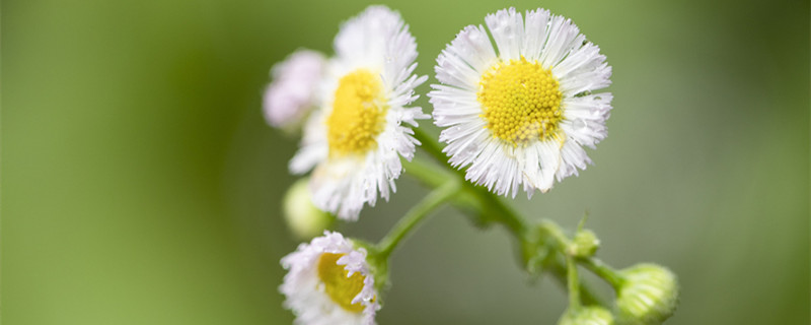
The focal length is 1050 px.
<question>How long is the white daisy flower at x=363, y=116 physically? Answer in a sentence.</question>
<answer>It's 0.021 metres long.</answer>
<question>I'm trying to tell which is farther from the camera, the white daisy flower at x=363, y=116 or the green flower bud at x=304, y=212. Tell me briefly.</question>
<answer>Looks like the green flower bud.</answer>
